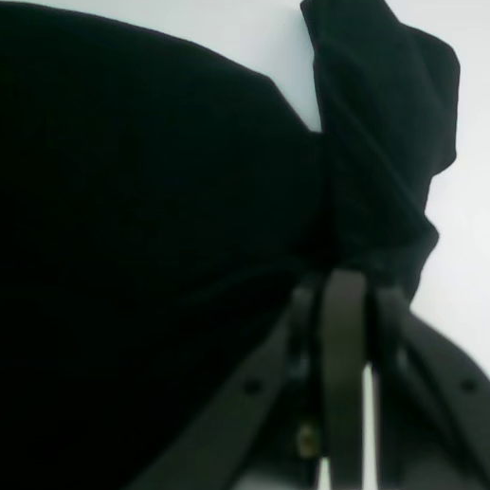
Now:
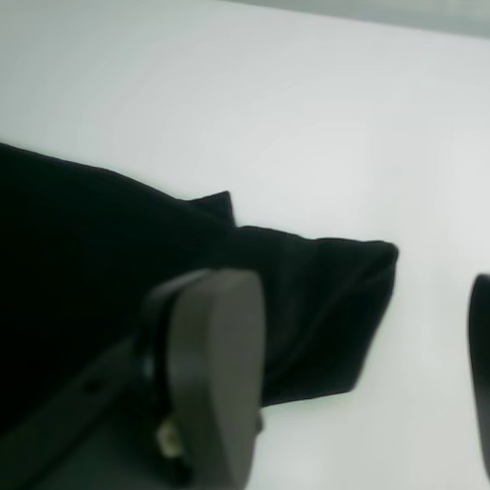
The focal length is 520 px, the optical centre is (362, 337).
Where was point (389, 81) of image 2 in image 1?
out of view
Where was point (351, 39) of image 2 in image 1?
out of view
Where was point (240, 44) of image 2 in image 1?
out of view
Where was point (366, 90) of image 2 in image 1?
out of view
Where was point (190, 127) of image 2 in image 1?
out of view
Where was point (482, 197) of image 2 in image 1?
out of view
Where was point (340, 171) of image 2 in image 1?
out of view
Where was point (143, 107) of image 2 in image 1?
out of view
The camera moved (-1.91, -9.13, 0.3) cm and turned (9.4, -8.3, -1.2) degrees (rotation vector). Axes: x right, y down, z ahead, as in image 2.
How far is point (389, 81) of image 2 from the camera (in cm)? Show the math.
Match in image 1: out of view, so can't triangulate
Depth by eye ≈ 41.4 cm
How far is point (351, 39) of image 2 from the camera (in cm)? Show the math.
Match in image 1: out of view, so can't triangulate
Depth by eye ≈ 44.0 cm
